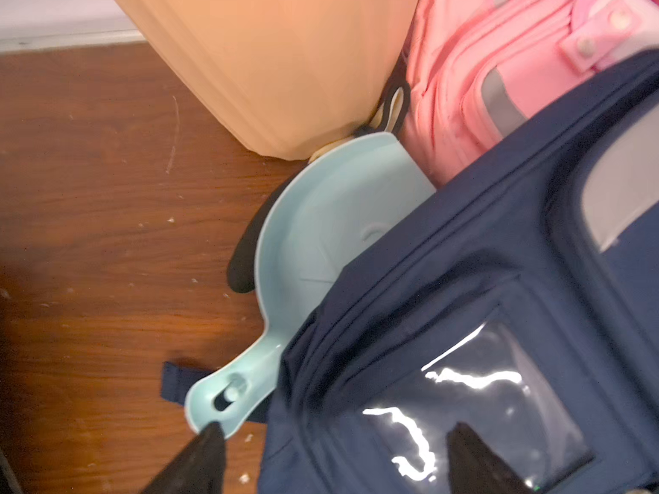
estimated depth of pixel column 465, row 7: 20.1 cm
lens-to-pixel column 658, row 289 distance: 11.4 cm
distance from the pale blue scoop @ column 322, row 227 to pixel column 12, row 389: 25.2 cm
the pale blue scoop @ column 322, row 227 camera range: 19.4 cm
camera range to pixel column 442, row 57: 19.9 cm
